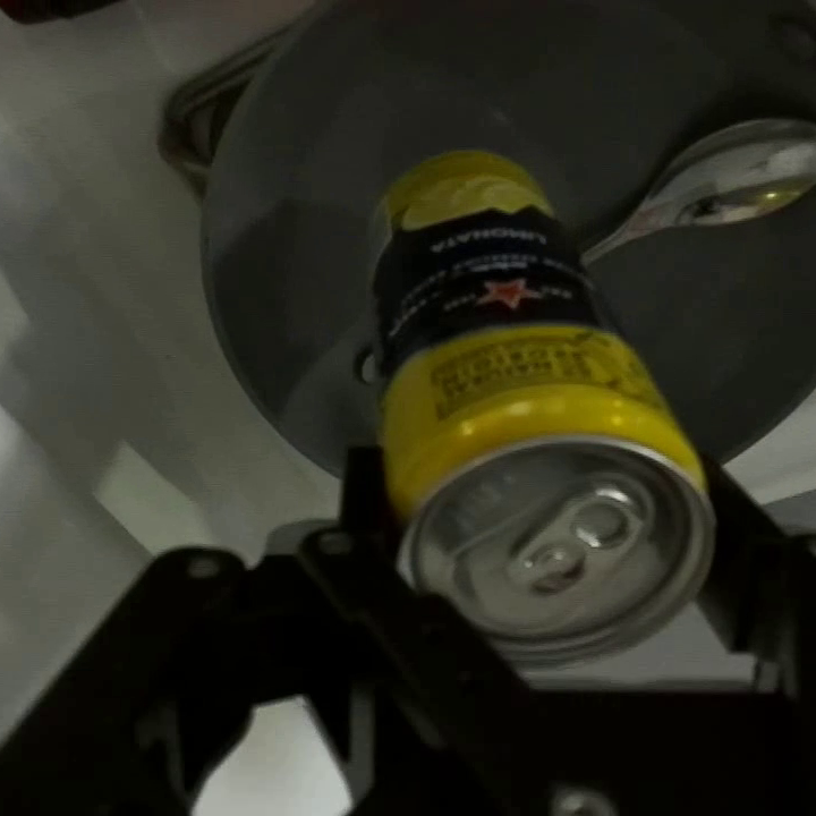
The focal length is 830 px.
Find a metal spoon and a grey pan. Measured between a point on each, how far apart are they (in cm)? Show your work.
Metal spoon: pixel (757, 171), depth: about 25.6 cm
Grey pan: pixel (729, 340), depth: about 29.4 cm
Difference across the image: about 4.9 cm
Depth difference = 29.4 - 25.6 = 3.8 cm
Distance = sqrt(difference across the image^2 + depth difference^2) = sqrt(4.9^2 + 3.8^2) = 6.2 cm
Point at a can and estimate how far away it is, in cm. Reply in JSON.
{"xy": [502, 295], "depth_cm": 16.1}
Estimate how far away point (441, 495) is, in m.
0.135
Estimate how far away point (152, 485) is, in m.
0.372
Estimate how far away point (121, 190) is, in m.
0.323
